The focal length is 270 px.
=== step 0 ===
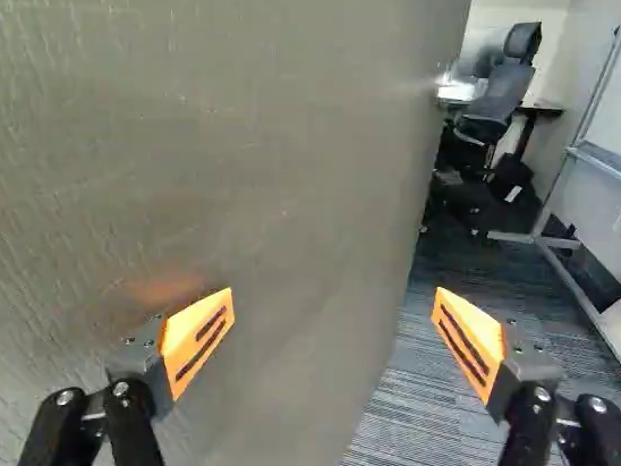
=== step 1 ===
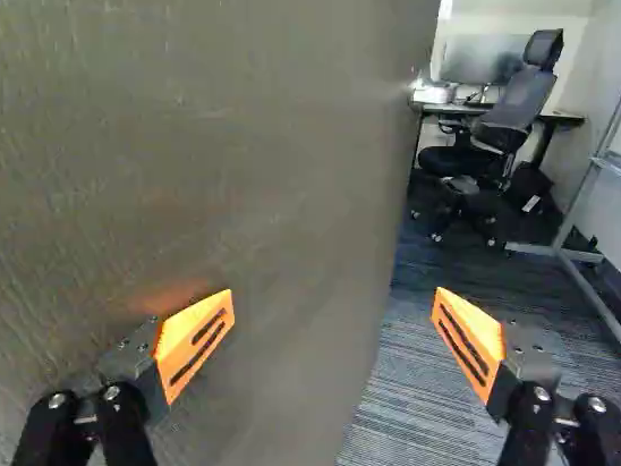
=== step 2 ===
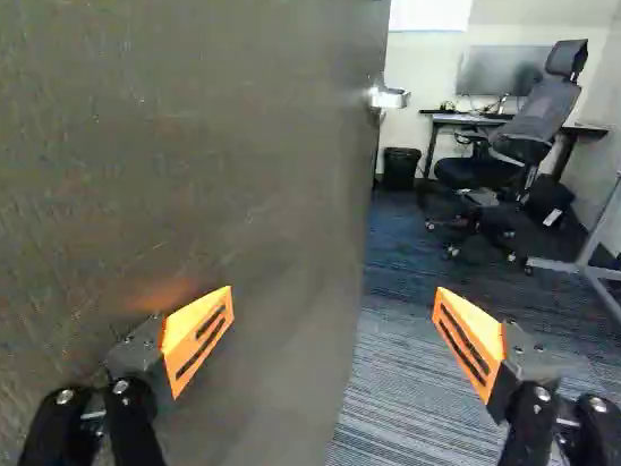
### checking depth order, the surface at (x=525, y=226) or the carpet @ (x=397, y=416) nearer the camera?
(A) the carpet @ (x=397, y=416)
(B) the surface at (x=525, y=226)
A

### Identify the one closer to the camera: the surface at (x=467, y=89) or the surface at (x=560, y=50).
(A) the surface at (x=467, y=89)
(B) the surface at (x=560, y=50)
B

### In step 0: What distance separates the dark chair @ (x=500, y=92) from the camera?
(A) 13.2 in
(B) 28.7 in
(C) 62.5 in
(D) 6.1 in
C

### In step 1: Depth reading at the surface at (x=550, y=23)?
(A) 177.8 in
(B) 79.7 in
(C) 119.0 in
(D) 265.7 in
B

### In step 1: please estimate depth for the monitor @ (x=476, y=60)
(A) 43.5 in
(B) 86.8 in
B

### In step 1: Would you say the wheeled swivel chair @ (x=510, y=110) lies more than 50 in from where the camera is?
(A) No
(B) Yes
B

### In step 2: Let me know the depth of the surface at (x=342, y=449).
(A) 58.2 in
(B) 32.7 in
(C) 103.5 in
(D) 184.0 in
B

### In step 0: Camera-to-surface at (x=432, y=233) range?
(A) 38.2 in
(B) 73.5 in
B

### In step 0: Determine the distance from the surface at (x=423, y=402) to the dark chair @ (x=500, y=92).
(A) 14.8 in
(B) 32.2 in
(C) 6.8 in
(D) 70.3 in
D

